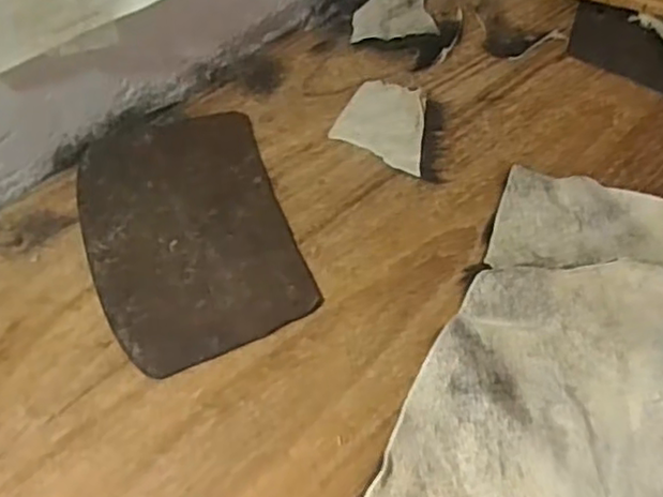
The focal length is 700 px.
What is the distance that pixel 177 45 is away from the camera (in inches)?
21.55

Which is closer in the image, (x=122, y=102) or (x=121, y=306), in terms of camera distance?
(x=121, y=306)

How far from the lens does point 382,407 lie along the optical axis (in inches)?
15.78

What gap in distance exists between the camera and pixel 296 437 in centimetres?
39.3

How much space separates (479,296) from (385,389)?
8.4 cm

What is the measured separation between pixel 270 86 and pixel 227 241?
6.41 inches

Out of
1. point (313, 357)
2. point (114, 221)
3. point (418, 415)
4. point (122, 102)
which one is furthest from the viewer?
point (122, 102)

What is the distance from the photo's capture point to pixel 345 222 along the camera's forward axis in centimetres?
48.5

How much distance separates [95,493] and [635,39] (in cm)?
51.7

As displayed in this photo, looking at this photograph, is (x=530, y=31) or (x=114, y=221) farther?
(x=530, y=31)

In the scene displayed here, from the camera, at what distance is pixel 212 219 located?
488 millimetres

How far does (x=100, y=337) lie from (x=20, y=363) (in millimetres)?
48

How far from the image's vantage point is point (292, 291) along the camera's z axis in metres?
0.447

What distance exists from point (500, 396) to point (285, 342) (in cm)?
13.3

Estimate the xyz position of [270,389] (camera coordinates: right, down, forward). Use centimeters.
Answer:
(-3.6, 8.2, 41.2)

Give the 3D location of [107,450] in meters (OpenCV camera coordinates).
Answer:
(-0.124, 0.112, 0.398)

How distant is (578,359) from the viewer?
401mm

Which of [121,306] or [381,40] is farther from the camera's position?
[381,40]

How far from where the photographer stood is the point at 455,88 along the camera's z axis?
0.559m

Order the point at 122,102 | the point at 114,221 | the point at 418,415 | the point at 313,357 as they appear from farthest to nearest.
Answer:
1. the point at 122,102
2. the point at 114,221
3. the point at 313,357
4. the point at 418,415

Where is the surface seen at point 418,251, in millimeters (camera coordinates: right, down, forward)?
(58, 2, 464)

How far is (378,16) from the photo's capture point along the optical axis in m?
0.605

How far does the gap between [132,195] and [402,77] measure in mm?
231
